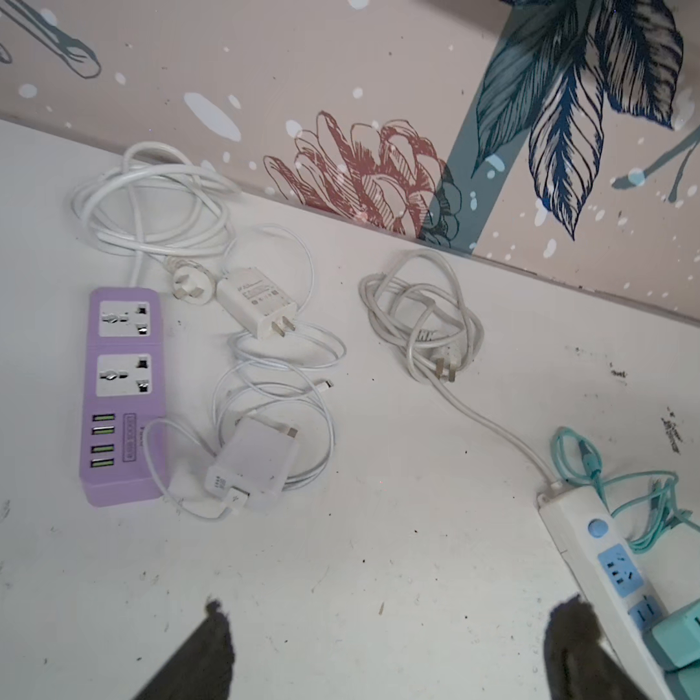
> If you stood facing the lens, would the blue socket be on your right compared to the purple strip?
no
> If the camera were pointing due north, would the purple strip be east or west of the blue socket?
west
